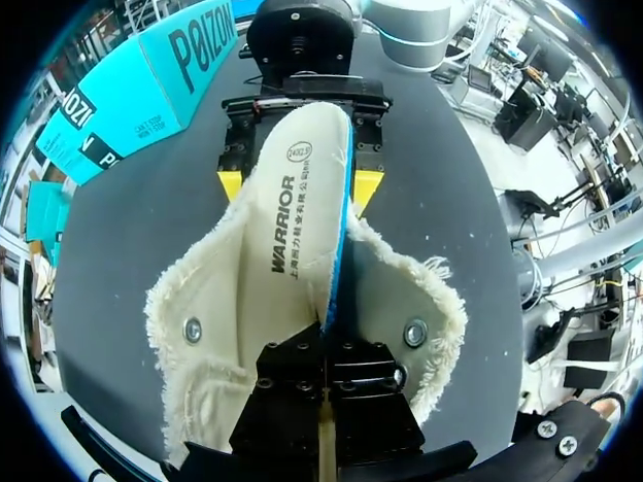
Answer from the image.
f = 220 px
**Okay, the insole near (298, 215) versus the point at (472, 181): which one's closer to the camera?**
The insole near (298, 215) sits closer.

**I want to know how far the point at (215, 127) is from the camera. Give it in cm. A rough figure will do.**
Its depth is about 21 centimetres.

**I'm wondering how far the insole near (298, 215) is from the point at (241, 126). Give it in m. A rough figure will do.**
Straight line: 0.10 metres.

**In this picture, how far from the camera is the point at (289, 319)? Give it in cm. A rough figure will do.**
I'd say 11 centimetres.

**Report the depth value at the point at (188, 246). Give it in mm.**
Estimated at 164 millimetres.

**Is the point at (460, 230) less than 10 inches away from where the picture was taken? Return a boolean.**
True

